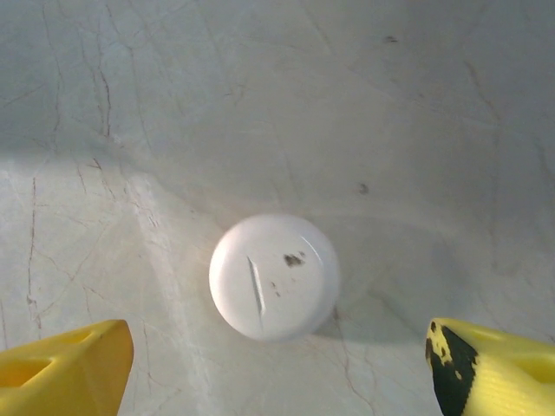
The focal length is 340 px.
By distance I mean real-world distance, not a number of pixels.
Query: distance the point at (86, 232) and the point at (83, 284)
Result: 23 millimeters
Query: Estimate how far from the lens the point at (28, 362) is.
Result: 70 millimeters
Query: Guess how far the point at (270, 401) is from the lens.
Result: 145 millimeters
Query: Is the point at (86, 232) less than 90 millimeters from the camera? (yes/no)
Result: No
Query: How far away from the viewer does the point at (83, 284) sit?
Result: 146 millimeters
